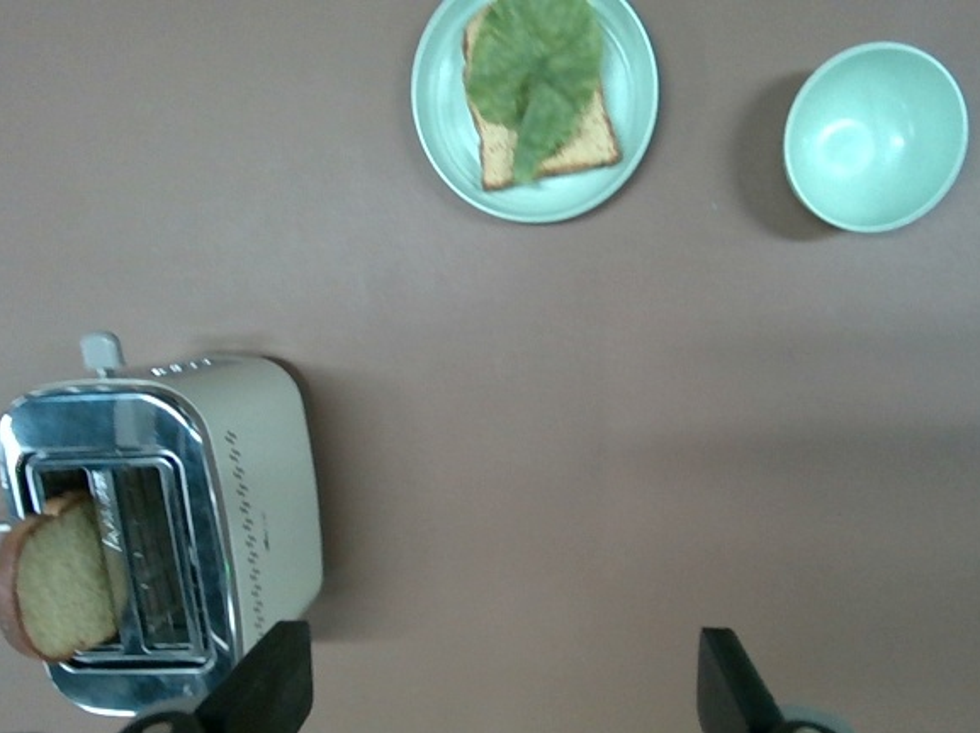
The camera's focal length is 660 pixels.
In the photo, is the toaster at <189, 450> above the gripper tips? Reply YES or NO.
YES.
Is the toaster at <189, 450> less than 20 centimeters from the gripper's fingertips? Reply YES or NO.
NO.
